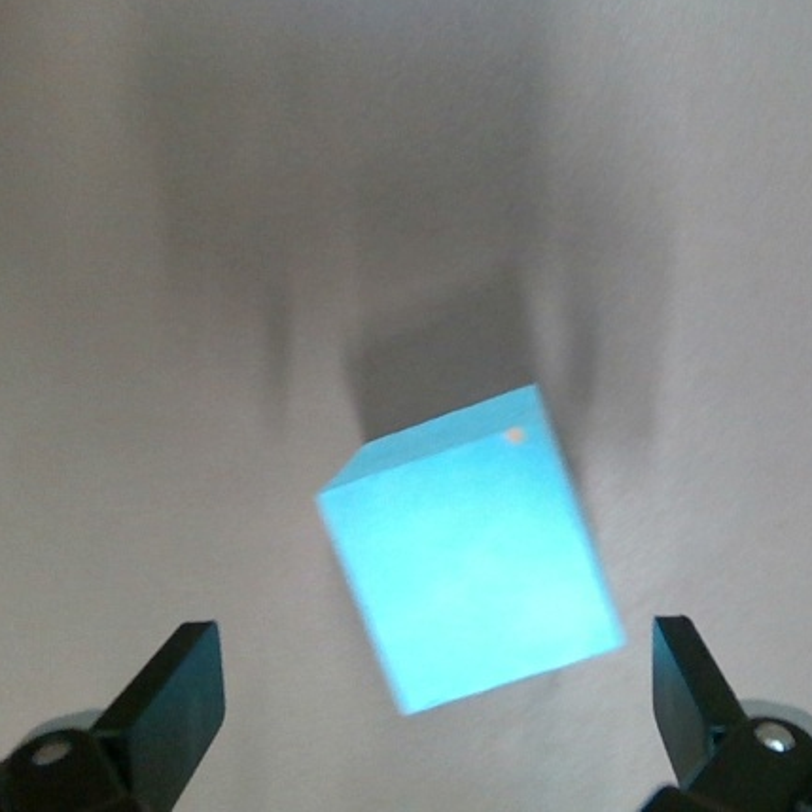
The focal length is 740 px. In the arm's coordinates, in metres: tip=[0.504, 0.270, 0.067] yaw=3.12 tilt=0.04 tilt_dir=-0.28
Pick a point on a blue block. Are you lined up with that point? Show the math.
Blue block: pixel (451, 517)
Spot straight below the gripper: (444, 601)
Offset right in the picture ≈ 0.003 m
Offset up in the picture ≈ 0.021 m
Picture right, in the arm's axes = (cos(yaw), sin(yaw)) = (cos(3.12), sin(3.12)) = (-1.000, 0.022)
Picture up, in the arm's axes = (-sin(yaw), cos(yaw)) = (-0.022, -1.000)
Move = offset right · picture right + offset up · picture up = 0.003 · (-1.000, 0.022) + 0.021 · (-0.022, -1.000) = (-0.003, -0.021) m
Goal = tip + move = (0.504, 0.270) + (-0.003, -0.021) = (0.501, 0.249) m
Distance to move = √((-0.003)² + (-0.021)²) = 0.021 m
Lined up (within 0.02 m)? 0.021 ≥ 0.02, so no
